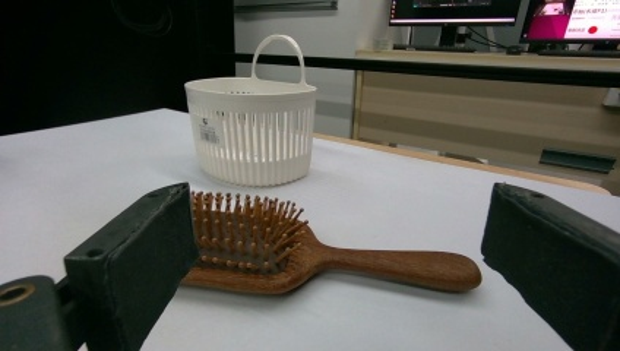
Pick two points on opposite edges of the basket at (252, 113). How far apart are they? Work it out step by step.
Actual size ~ 13.6 cm
Edge pixels: (192, 123), (315, 103)
Size in pixels = sqrt((315 - 192)**2 + (123 - 103)**2) = 125 px
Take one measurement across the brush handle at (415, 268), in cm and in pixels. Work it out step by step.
Actual size ~ 10.0 cm
Edge pixels: (323, 259), (480, 275)
Size in pixels = sqrt((480 - 323)**2 + (275 - 259)**2) = 158 px
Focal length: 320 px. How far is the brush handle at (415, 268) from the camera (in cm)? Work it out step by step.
Distance from the camera = focal length * actual size / size in pixels = 320 * 10.0 / 158 = 20.3 cm
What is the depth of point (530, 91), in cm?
118.9
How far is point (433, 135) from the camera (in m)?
1.445
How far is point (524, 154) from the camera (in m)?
1.281
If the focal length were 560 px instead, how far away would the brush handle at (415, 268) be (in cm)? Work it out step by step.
Distance from the camera = focal length * actual size / size in pixels = 560 * 10.0 / 158 = 35.4 cm
